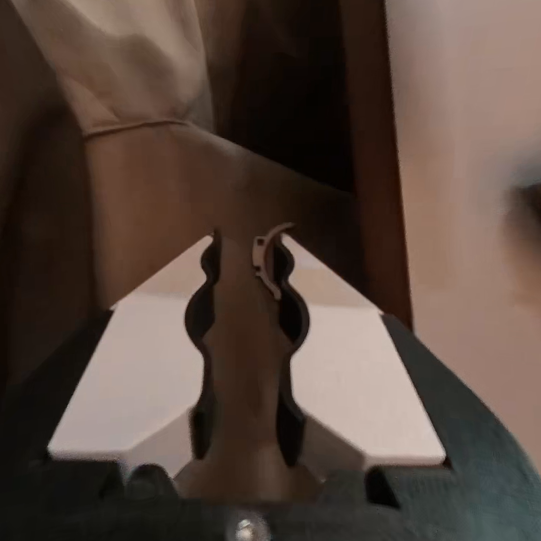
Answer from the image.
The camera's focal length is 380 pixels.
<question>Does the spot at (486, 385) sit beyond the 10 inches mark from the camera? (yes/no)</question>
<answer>No.</answer>
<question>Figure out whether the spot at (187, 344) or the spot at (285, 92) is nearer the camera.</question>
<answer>The spot at (187, 344).</answer>
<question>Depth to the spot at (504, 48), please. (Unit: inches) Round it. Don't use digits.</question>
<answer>Four inches.</answer>
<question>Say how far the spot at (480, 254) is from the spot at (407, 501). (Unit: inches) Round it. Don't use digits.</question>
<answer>Three inches.</answer>
